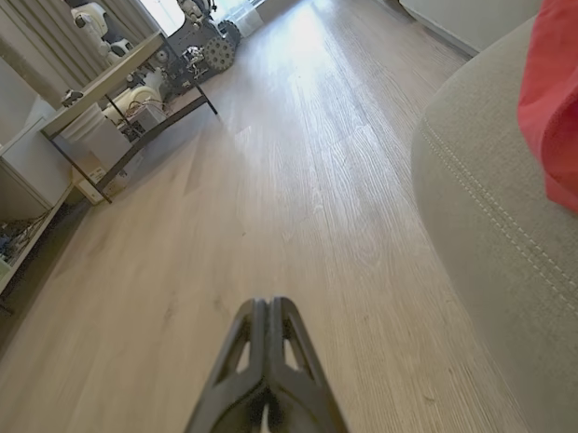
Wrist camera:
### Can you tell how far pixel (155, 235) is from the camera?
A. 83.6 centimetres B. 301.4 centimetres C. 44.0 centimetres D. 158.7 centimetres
D. 158.7 centimetres

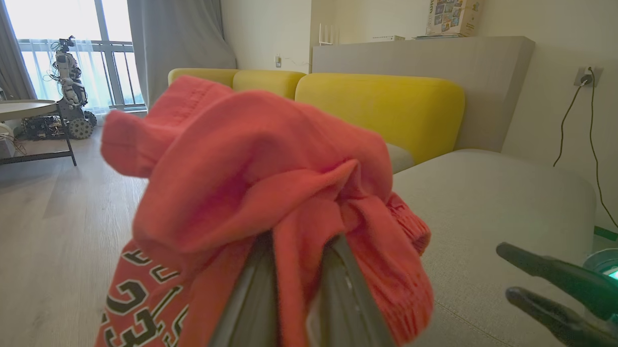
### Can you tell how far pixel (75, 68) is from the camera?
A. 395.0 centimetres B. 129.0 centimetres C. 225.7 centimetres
C. 225.7 centimetres

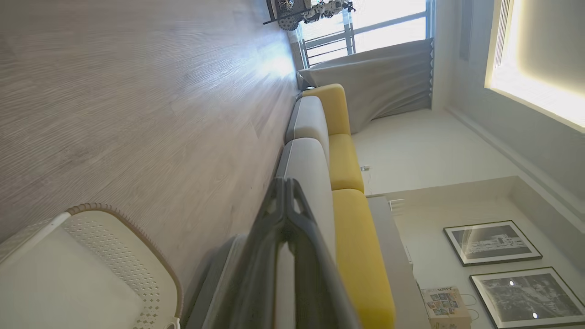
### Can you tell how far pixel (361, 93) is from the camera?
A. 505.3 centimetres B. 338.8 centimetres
B. 338.8 centimetres

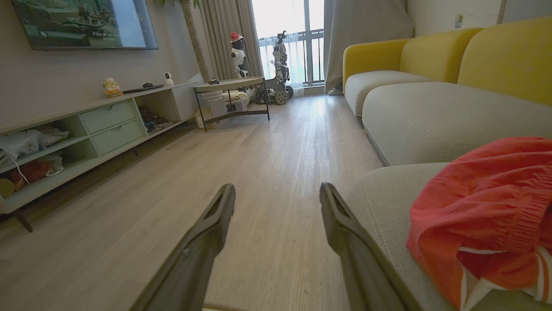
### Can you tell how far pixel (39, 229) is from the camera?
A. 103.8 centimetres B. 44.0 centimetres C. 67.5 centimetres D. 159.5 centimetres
A. 103.8 centimetres

